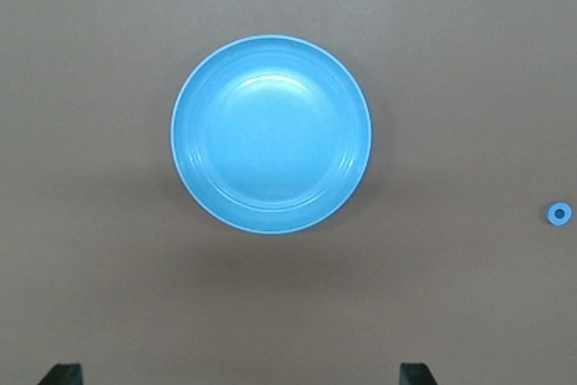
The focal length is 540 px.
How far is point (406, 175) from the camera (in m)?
0.560
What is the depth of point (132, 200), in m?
0.567
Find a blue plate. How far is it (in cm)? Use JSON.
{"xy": [271, 135], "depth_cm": 54.5}
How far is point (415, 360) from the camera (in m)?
0.597
